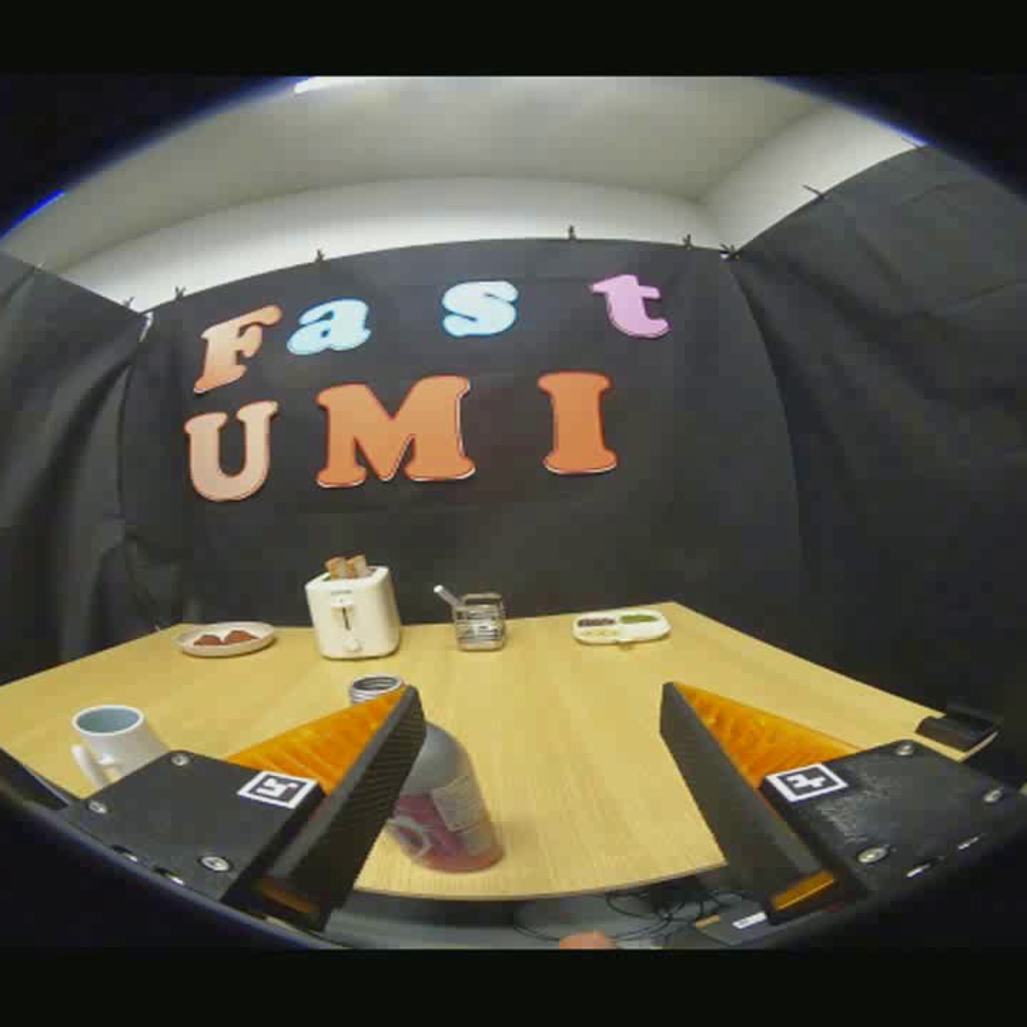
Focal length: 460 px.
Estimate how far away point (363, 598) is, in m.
0.71
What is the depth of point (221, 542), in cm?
96.9
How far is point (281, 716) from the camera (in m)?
0.47
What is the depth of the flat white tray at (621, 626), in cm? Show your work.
Real span ≈ 17.1 cm
Opposite edges: (572, 627), (671, 627)
Apparent span = 671 - 572 = 99 px
Depth = focal length × real span / apparent span = 460 × 17.1 / 99 = 79.5 cm
